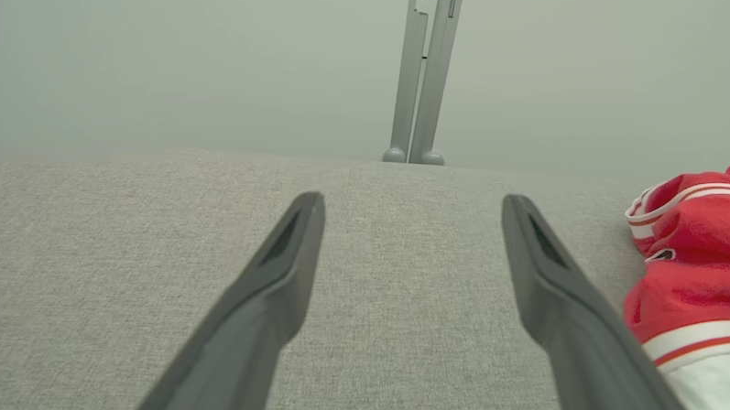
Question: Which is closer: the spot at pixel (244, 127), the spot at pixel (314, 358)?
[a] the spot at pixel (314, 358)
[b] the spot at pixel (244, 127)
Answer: [a]

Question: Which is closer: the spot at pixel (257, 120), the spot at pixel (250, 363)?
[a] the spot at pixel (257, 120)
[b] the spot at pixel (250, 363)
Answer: [b]

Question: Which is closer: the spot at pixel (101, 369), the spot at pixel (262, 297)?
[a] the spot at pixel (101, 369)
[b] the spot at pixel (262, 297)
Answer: [b]

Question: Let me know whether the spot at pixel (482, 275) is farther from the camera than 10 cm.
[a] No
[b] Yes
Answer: [b]

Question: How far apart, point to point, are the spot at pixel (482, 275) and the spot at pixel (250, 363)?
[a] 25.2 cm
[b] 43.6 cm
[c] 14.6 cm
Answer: [a]

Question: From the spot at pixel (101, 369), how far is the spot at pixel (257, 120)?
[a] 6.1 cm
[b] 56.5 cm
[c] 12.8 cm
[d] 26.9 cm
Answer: [b]

